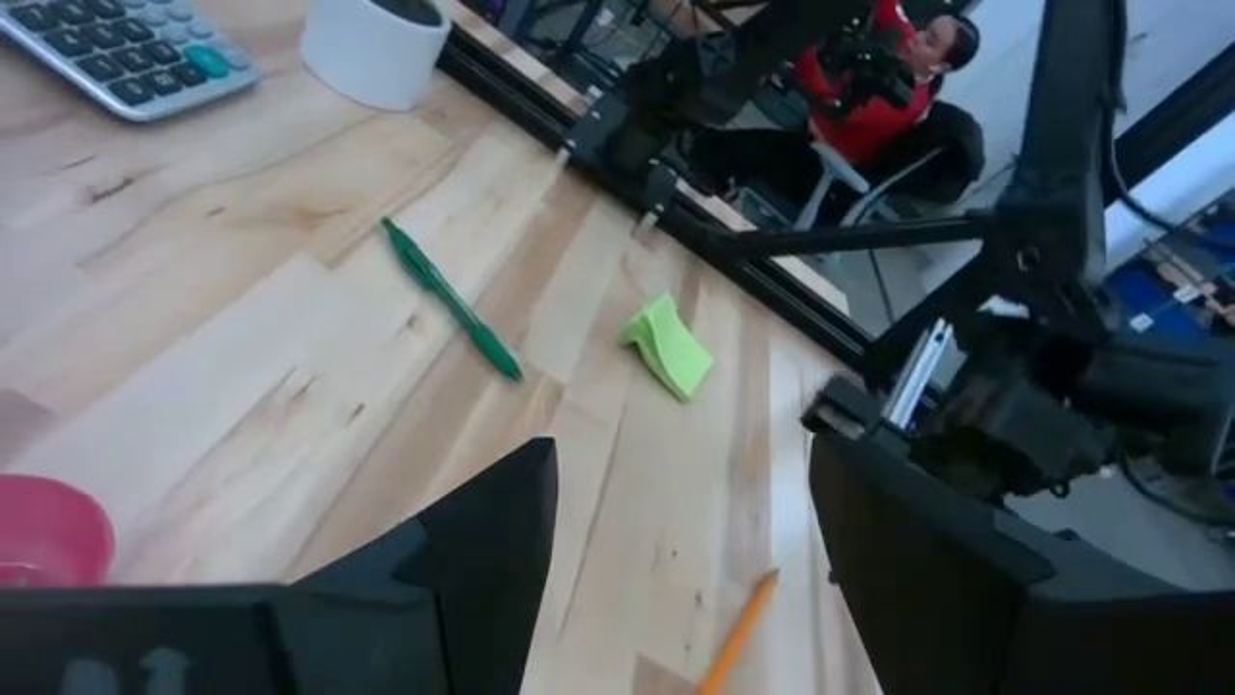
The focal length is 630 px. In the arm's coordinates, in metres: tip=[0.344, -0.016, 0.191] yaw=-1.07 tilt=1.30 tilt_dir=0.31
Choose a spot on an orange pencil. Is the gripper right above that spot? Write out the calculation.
Orange pencil: at (740, 636)
Going straight down, the gripper lands: below the picture
Offset right in the picture ≈ 0.200 m
Offset up in the picture ≈ 0.106 m
Picture right, in the arm's axes = (cos(yaw), sin(yaw)) = (cos(-1.07), sin(-1.07)) = (0.480, -0.877)
Picture up, in the arm's axes = (-sin(yaw), cos(yaw)) = (0.877, 0.480)
Move = offset right * picture right + offset up * picture up = 0.200 * (0.480, -0.877) + 0.106 * (0.877, 0.480) = (0.189, -0.125) m
New position = tip + move = (0.344, -0.016) + (0.189, -0.125) = (0.533, -0.141) m
Length of the move = sqrt(0.189^2 + (-0.125)^2) = 0.227 m
Lined up (within 0.02 m)? 0.227 >= 0.02, so no
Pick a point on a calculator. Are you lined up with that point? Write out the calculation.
Calculator: at (139, 51)
Going straight down, the gripper lands: below the picture
Offset right in the picture ≈ -0.240 m
Offset up in the picture ≈ 0.320 m
Picture right, in the arm's axes = (cos(yaw), sin(yaw)) = (cos(-1.07), sin(-1.07)) = (0.480, -0.877)
Picture up, in the arm's axes = (-sin(yaw), cos(yaw)) = (0.877, 0.480)
Move = offset right * picture right + offset up * picture up = -0.240 * (0.480, -0.877) + 0.320 * (0.877, 0.480) = (0.165, 0.364) m
New position = tip + move = (0.344, -0.016) + (0.165, 0.364) = (0.509, 0.348) m
Length of the move = sqrt(0.165^2 + 0.364^2) = 0.400 m
Lined up (within 0.02 m)? 0.400 >= 0.02, so no
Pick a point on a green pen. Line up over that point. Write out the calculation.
Green pen: at (413, 261)
Going straight down, the gripper lands: below the picture
Offset right in the picture ≈ -0.051 m
Offset up in the picture ≈ 0.279 m
Picture right, in the arm's axes = (cos(yaw), sin(yaw)) = (cos(-1.07), sin(-1.07)) = (0.480, -0.877)
Picture up, in the arm's axes = (-sin(yaw), cos(yaw)) = (0.877, 0.480)
Move = offset right * picture right + offset up * picture up = -0.051 * (0.480, -0.877) + 0.279 * (0.877, 0.480) = (0.220, 0.179) m
New position = tip + move = (0.344, -0.016) + (0.220, 0.179) = (0.564, 0.163) m
Length of the move = sqrt(0.220^2 + 0.179^2) = 0.284 m
Lined up before the move (within 0.02 m)? 0.284 >= 0.02, so no
